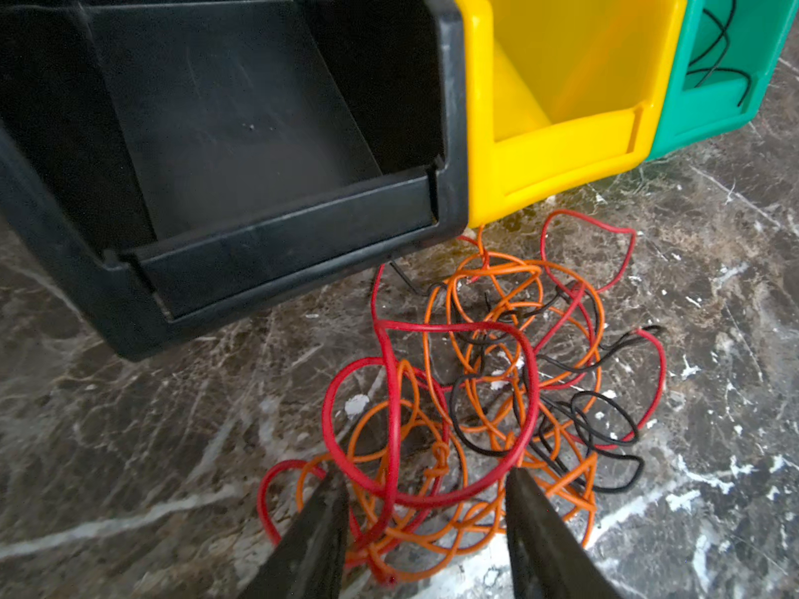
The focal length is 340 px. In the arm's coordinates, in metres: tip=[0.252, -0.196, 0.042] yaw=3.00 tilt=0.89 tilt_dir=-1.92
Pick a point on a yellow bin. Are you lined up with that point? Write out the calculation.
Yellow bin: pixel (568, 63)
Spot straight below the gripper: (398, 483)
Offset right in the image ≈ 0.087 m
Offset up in the image ≈ 0.200 m
Image right, in the arm's axes = (cos(yaw), sin(yaw)) = (cos(3.00), sin(3.00)) = (-0.990, 0.141)
Image up, in the arm's axes = (-sin(yaw), cos(yaw)) = (-0.141, -0.990)
Move = offset right × image right + offset up × image up = 0.087 × (-0.990, 0.141) + 0.200 × (-0.141, -0.990) = (-0.114, -0.186) m
New position = tip + move = (0.252, -0.196) + (-0.114, -0.186) = (0.138, -0.382) m
Distance to move = √((-0.114)² + (-0.186)²) = 0.218 m
Lined up (within 0.02 m)? 0.218 ≥ 0.02, so no
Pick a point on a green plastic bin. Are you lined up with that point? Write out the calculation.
Green plastic bin: pixel (724, 65)
Spot straight below the gripper: (398, 483)
Offset right in the image ≈ 0.208 m
Offset up in the image ≈ 0.231 m
Image right, in the arm's axes = (cos(yaw), sin(yaw)) = (cos(3.00), sin(3.00)) = (-0.990, 0.141)
Image up, in the arm's axes = (-sin(yaw), cos(yaw)) = (-0.141, -0.990)
Move = offset right × image right + offset up × image up = 0.208 × (-0.990, 0.141) + 0.231 × (-0.141, -0.990) = (-0.238, -0.199) m
New position = tip + move = (0.252, -0.196) + (-0.238, -0.199) = (0.014, -0.395) m
Distance to move = √((-0.238)² + (-0.199)²) = 0.310 m
Lined up (within 0.02 m)? 0.310 ≥ 0.02, so no
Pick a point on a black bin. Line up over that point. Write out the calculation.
Black bin: pixel (211, 154)
Spot straight below the gripper: (398, 483)
Offset right in the image ≈ -0.087 m
Offset up in the image ≈ 0.123 m
Image right, in the arm's axes = (cos(yaw), sin(yaw)) = (cos(3.00), sin(3.00)) = (-0.990, 0.141)
Image up, in the arm's axes = (-sin(yaw), cos(yaw)) = (-0.141, -0.990)
Move = offset right × image right + offset up × image up = -0.087 × (-0.990, 0.141) + 0.123 × (-0.141, -0.990) = (0.069, -0.134) m
New position = tip + move = (0.252, -0.196) + (0.069, -0.134) = (0.321, -0.330) m
Distance to move = √(0.069² + (-0.134)²) = 0.151 m
Lined up before moving (within 0.02 m)? 0.151 ≥ 0.02, so no
